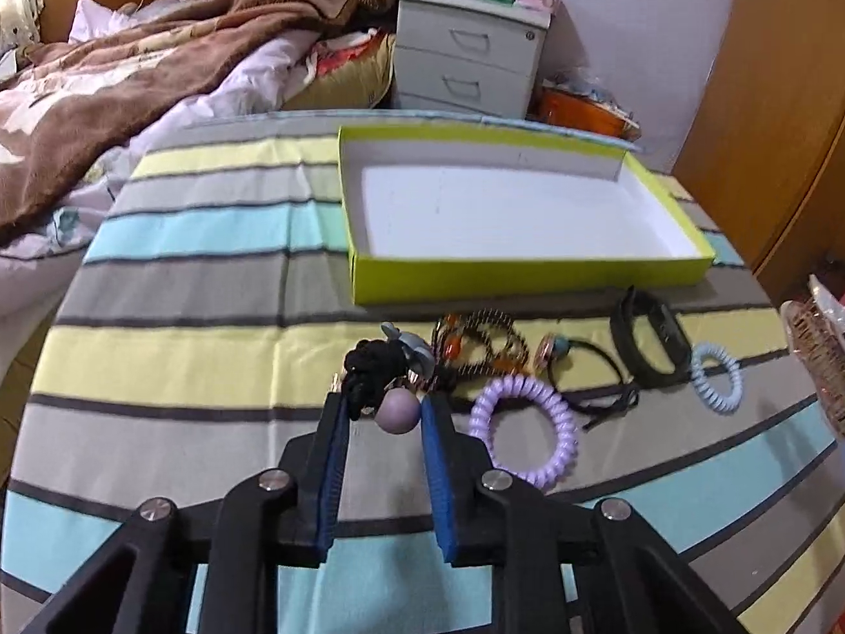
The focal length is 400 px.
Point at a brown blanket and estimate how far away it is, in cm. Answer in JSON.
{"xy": [86, 116], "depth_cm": 45.9}
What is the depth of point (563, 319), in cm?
21.7
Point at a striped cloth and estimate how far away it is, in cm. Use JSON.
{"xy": [196, 348], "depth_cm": 18.6}
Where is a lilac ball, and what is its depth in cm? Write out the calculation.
Position in the image: (397, 413)
Edges: (389, 434), (410, 389)
Size in pixels = √((410 − 389)² + (434 − 389)²) = 50 px
Physical size ≈ 1.6 cm
Depth = focal length × physical size / size in pixels = 400 × 1.6 / 50 = 12.8 cm
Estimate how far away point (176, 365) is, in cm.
17.9
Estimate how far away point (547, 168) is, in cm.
32.5
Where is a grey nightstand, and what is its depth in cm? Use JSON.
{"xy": [467, 51], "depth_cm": 87.0}
